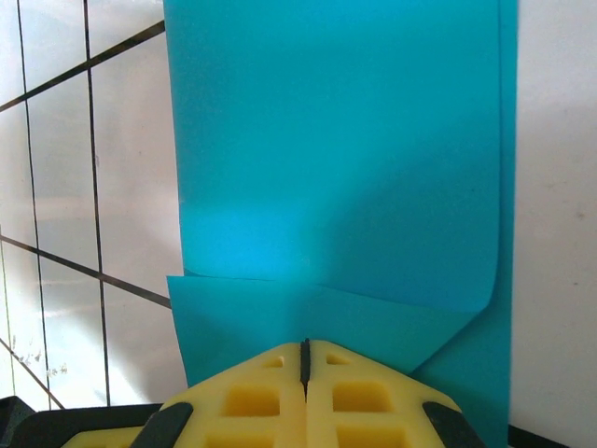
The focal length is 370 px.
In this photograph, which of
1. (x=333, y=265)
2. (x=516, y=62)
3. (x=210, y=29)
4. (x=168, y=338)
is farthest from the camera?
(x=168, y=338)

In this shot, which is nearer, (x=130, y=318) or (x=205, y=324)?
(x=205, y=324)

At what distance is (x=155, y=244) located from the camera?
0.469ft

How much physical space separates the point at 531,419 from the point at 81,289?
207mm

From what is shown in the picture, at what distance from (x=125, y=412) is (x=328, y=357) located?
6.3 centimetres

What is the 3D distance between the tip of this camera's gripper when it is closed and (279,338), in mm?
12

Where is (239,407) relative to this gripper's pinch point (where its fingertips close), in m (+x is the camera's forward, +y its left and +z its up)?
(-0.021, 0.014, -0.001)

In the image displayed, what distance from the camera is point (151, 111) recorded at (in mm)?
137

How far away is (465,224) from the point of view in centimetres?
6.8

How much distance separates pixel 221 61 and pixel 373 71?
0.168 feet

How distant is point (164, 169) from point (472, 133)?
0.346 feet

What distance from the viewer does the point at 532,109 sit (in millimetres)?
61

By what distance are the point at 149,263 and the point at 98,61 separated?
0.094 metres

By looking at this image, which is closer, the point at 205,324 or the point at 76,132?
the point at 205,324

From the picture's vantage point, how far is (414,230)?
0.074 metres

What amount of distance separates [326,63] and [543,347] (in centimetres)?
7.2

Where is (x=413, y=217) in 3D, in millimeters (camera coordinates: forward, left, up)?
(74, -23, 2)

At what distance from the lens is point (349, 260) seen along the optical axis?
0.279 feet

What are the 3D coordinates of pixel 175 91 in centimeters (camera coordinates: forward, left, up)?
(12.4, 4.1, 4.6)

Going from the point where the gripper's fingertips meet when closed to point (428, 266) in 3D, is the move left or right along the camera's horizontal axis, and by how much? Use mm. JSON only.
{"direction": "right", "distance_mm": 24}

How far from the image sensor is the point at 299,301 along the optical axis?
3.76 inches

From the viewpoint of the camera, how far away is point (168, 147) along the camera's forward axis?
13.1cm

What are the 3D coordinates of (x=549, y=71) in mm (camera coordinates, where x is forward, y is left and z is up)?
(59, -40, 25)

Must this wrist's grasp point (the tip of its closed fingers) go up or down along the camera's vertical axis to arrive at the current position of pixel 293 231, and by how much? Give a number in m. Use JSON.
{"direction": "up", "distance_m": 0.033}

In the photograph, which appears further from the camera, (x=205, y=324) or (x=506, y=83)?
(x=205, y=324)

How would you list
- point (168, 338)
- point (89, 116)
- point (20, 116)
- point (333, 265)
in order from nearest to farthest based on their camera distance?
1. point (333, 265)
2. point (168, 338)
3. point (89, 116)
4. point (20, 116)

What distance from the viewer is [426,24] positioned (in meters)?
0.070
